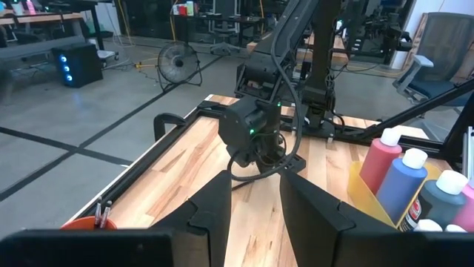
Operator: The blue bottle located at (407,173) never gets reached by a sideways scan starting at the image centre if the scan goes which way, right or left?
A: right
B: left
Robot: B
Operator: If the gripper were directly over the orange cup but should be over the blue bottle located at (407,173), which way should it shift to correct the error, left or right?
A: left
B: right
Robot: B
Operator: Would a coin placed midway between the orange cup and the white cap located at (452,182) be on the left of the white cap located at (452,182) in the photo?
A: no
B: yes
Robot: B
